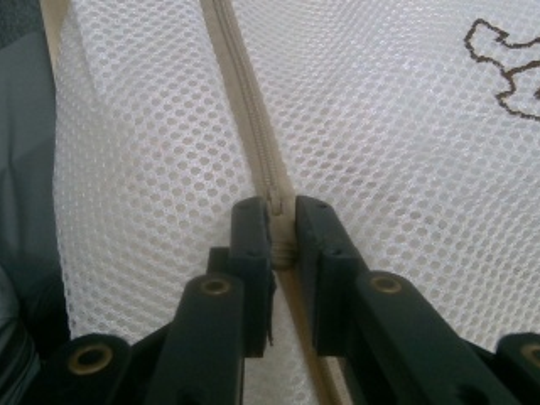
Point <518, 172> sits 13.2 cm from the camera.
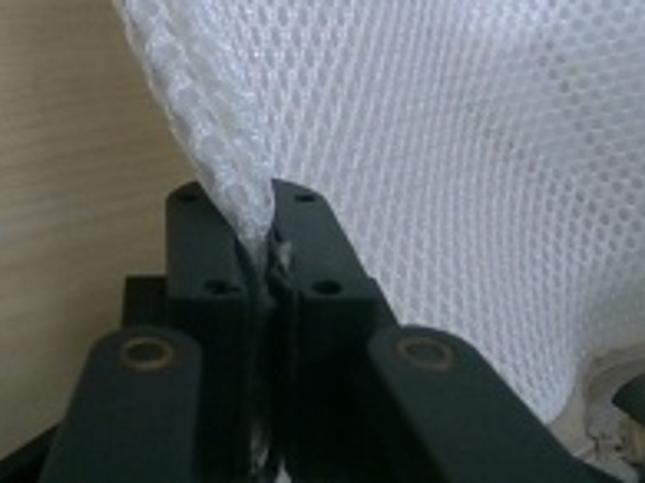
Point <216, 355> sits 7.7 cm from the camera.
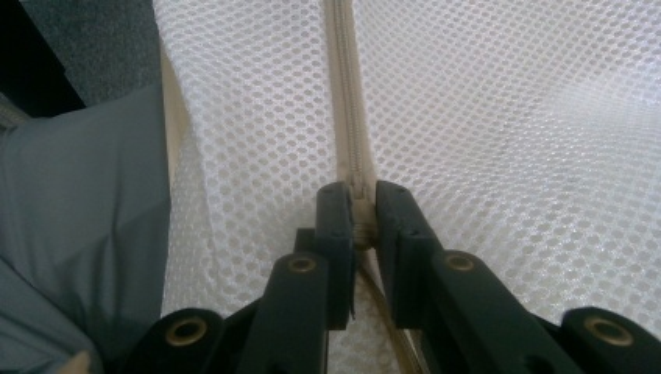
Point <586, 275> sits 9.5 cm from the camera.
